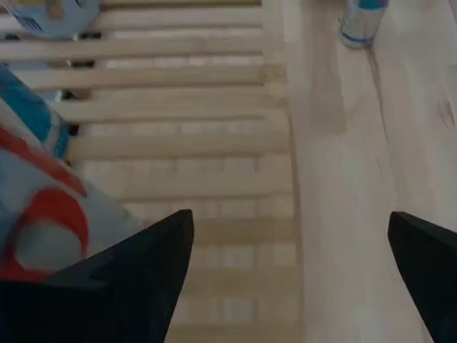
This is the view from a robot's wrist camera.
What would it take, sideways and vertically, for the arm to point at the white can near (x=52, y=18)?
left 15.6 cm; up 8.3 cm
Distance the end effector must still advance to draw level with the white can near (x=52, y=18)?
roughly 12.9 cm
